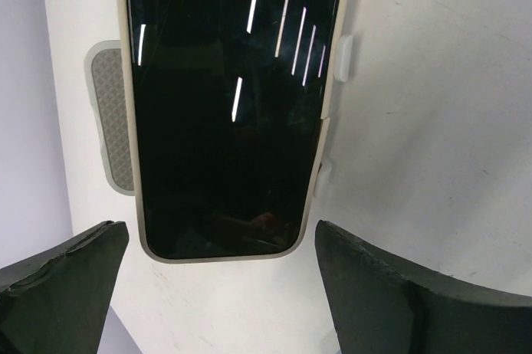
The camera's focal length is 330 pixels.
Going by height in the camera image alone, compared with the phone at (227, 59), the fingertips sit lower.
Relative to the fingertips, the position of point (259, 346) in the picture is lower.
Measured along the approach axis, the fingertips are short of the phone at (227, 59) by 2.9 centimetres.
